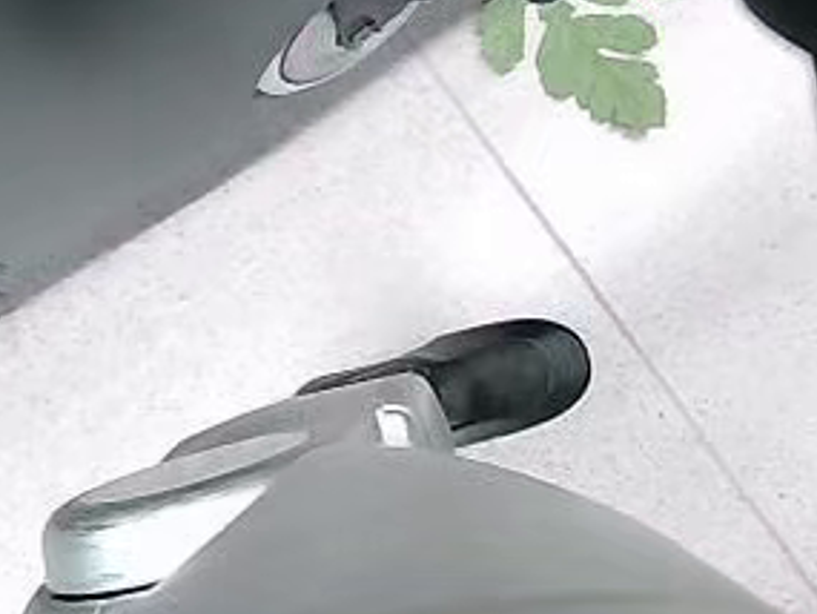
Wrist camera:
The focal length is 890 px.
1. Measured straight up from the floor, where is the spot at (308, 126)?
It's 0.0 cm up.
